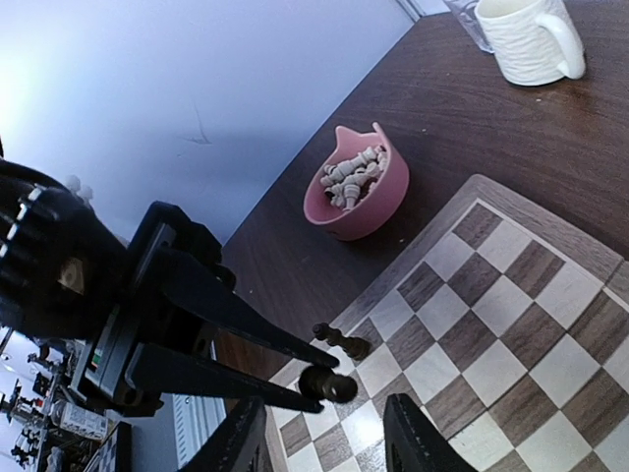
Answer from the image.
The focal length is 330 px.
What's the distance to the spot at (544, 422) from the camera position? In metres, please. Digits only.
0.124
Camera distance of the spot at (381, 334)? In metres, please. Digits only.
0.237
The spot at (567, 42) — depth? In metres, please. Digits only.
0.192
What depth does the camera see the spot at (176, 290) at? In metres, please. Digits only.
0.125
